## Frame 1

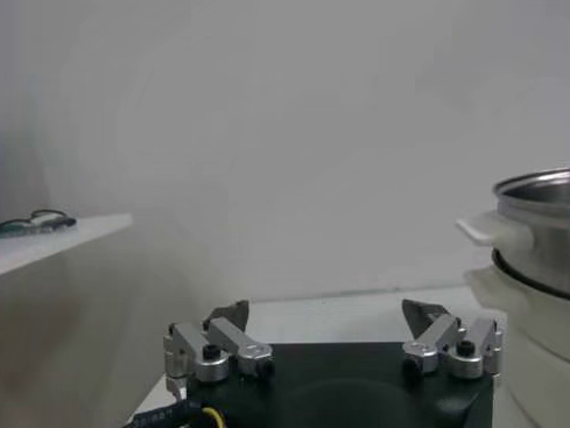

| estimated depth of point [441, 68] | 62.4 centimeters |
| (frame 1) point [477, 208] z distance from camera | 65.5 centimeters |
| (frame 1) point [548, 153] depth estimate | 62.1 centimeters |
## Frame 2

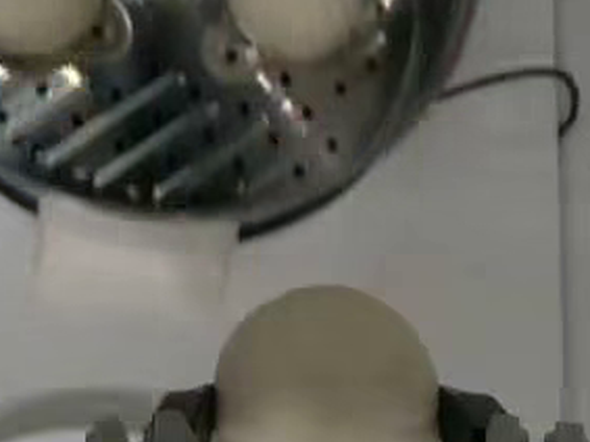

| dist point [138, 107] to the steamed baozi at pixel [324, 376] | 20.4 centimeters |
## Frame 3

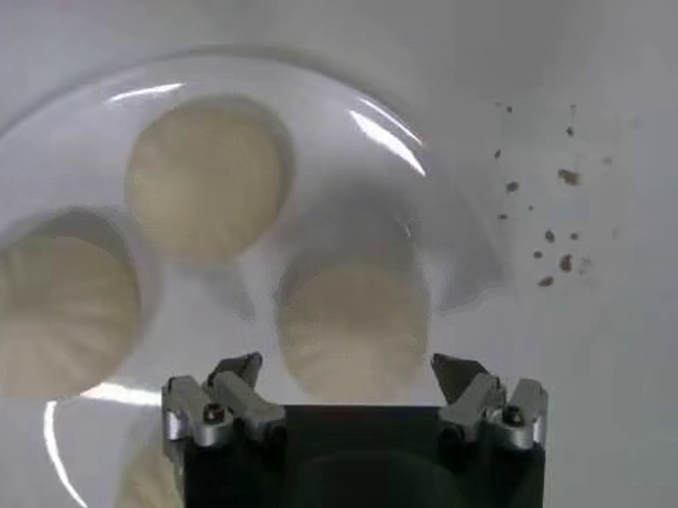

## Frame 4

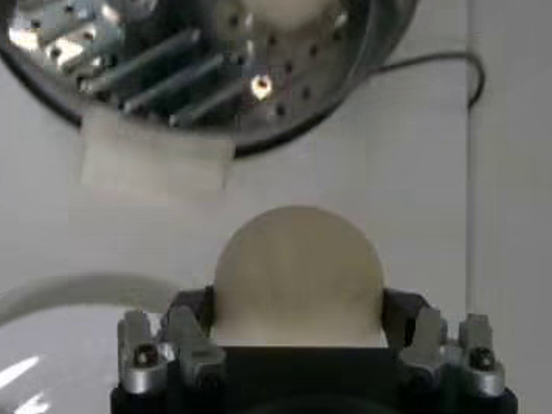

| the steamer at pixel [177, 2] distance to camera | 35.2 centimeters |
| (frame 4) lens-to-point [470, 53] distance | 57.7 centimeters |
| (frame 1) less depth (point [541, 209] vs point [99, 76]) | point [541, 209] |
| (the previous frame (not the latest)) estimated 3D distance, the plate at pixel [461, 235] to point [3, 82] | 27.0 centimeters |
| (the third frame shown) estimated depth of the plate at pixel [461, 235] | 25.8 centimeters |
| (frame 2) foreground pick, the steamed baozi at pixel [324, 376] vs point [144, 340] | the steamed baozi at pixel [324, 376] |
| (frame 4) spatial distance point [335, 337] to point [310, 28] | 24.2 centimeters |
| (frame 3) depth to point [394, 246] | 26.4 centimeters |
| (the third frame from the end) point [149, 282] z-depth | 29.6 centimeters |
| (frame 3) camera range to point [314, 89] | 24.2 centimeters |
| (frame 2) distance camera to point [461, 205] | 54.7 centimeters |
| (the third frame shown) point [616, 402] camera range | 29.1 centimeters |
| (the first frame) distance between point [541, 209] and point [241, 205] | 51.4 centimeters |
